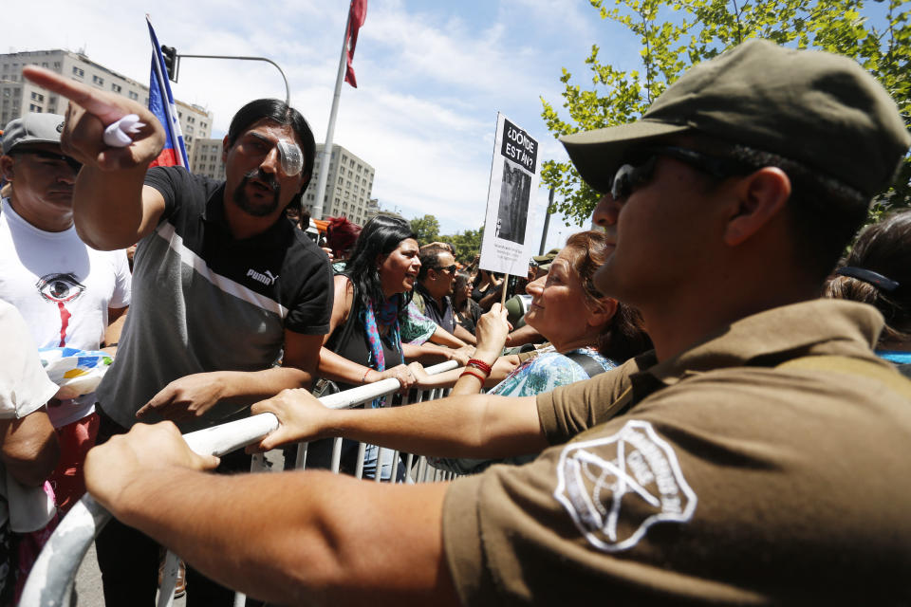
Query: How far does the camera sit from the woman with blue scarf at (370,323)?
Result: 2.14 metres.
